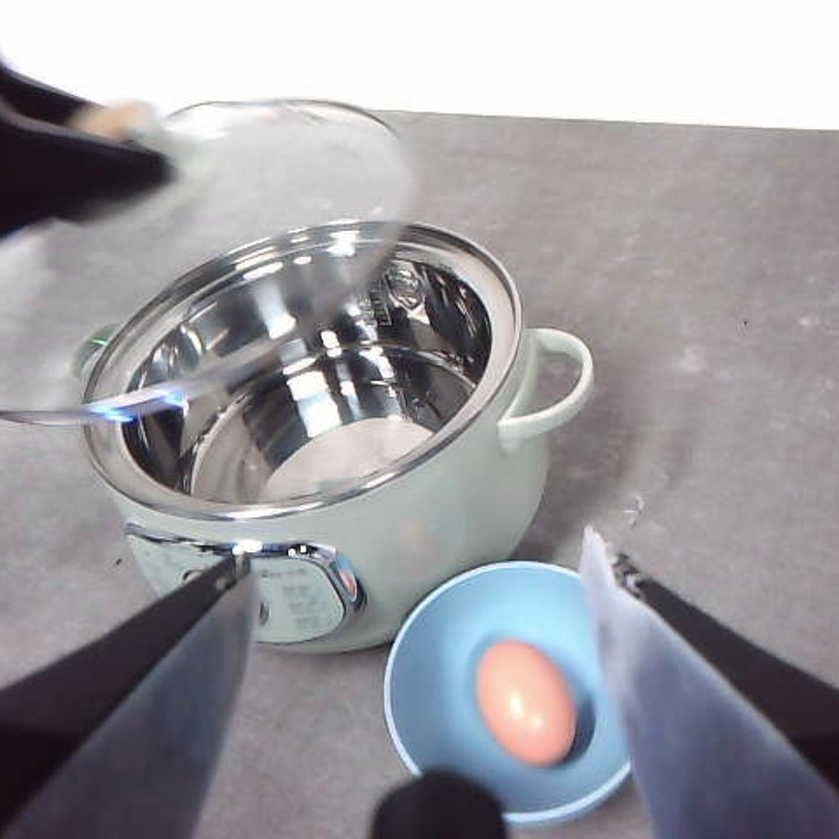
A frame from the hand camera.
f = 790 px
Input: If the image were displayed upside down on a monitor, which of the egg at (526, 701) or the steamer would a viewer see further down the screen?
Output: The steamer.
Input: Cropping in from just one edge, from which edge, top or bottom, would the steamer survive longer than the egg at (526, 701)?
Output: Bottom.
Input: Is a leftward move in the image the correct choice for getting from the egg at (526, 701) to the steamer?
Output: Yes.
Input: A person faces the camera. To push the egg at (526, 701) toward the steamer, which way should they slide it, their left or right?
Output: Right.
